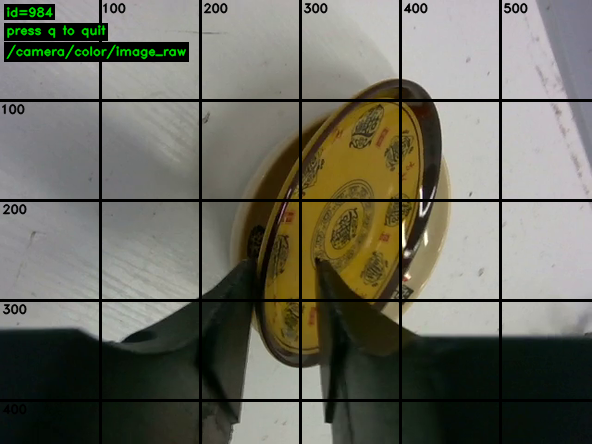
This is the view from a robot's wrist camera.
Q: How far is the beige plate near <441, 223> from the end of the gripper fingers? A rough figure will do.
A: 14 cm
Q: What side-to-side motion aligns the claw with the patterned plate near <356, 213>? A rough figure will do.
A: 4 cm right
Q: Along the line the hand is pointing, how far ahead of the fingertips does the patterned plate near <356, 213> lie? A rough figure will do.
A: 6 cm
